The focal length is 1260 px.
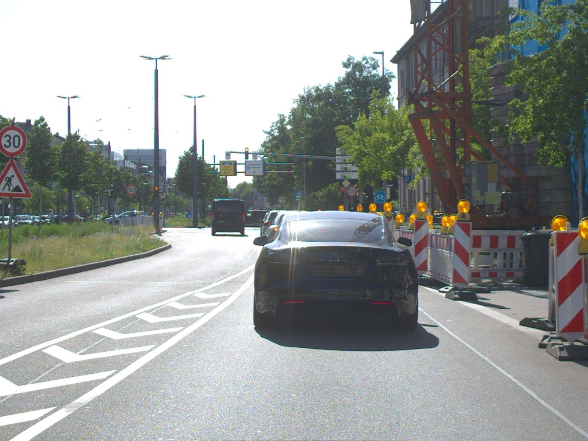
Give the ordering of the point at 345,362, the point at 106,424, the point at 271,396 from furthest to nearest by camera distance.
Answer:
the point at 345,362 → the point at 271,396 → the point at 106,424

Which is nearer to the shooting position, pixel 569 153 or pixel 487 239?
pixel 487 239

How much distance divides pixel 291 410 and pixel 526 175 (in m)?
23.4

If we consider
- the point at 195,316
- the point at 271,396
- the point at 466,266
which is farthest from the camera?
the point at 466,266

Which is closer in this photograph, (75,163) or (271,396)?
(271,396)

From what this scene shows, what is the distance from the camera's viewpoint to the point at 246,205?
76401mm

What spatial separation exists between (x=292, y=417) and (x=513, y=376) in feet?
9.64

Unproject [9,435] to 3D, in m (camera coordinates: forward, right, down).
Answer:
(8.32, -1.88, 1.41)

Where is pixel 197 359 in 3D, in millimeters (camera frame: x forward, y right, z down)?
(12470, -957, 1367)

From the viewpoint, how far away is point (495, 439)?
828 centimetres

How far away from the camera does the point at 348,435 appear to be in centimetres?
847

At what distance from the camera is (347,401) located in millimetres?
9962

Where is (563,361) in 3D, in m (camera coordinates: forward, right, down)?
(12.57, 2.69, 1.40)

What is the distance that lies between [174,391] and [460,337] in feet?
17.6

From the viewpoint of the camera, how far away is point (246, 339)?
1441cm

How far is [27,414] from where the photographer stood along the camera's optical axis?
9210 mm

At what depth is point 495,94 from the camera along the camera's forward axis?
37.7m

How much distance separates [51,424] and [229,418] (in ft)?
4.13

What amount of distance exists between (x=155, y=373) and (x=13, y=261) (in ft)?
53.2

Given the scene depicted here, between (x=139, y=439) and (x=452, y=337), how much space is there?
7.30 metres

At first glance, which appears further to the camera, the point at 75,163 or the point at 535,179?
the point at 75,163

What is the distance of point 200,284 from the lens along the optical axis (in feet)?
78.7

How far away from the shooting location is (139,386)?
10.7 metres
